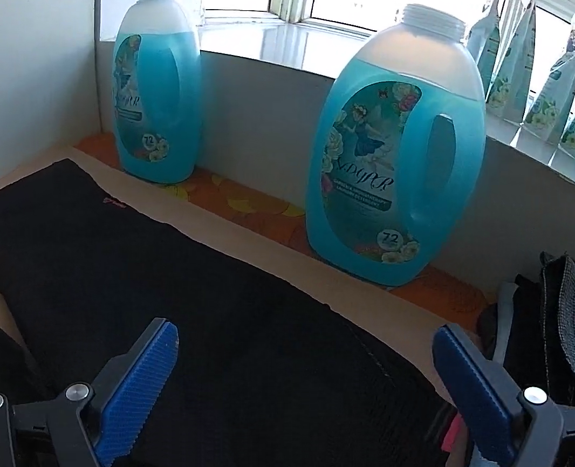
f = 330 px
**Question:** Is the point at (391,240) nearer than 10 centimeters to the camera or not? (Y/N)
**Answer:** N.

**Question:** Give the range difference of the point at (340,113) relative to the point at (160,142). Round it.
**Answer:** Approx. -13 centimeters.

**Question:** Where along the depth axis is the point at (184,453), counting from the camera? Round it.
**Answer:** Approx. 17 centimeters.

